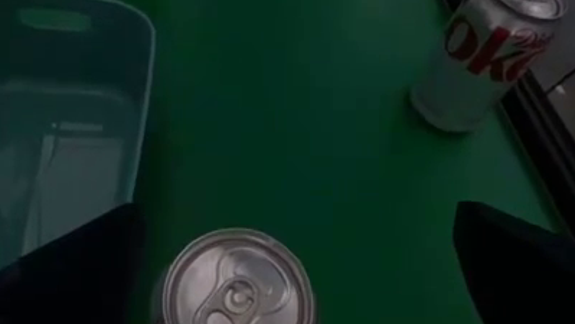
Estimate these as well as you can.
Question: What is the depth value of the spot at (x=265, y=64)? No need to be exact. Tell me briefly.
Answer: In camera coordinates, the spot at (x=265, y=64) has a depth of 42cm.

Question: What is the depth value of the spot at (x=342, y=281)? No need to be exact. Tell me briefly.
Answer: In camera coordinates, the spot at (x=342, y=281) has a depth of 32cm.

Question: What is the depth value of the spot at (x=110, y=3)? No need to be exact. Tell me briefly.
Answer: In camera coordinates, the spot at (x=110, y=3) has a depth of 31cm.

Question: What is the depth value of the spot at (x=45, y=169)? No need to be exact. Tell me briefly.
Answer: In camera coordinates, the spot at (x=45, y=169) has a depth of 31cm.

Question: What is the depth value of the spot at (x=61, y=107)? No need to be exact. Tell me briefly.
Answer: In camera coordinates, the spot at (x=61, y=107) has a depth of 34cm.

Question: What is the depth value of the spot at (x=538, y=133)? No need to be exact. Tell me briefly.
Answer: In camera coordinates, the spot at (x=538, y=133) has a depth of 41cm.

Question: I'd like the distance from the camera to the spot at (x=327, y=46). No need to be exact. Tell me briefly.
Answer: From where the picture was taken, the spot at (x=327, y=46) is about 45cm away.

